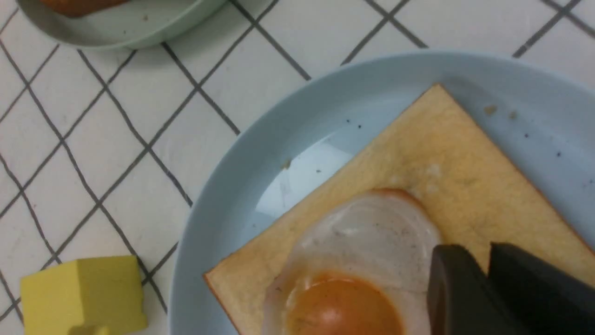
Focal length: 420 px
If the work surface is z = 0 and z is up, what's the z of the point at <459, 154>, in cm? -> 1.8 cm
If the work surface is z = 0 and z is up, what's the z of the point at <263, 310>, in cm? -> 1.9 cm
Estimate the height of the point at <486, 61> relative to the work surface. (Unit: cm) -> 1.8 cm
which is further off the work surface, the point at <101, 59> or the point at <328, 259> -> the point at <328, 259>
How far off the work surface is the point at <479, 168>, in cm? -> 1.8 cm
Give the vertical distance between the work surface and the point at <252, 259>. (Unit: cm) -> 1.9 cm
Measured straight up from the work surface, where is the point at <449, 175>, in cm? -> 1.8 cm
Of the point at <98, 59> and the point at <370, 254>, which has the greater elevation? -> the point at <370, 254>
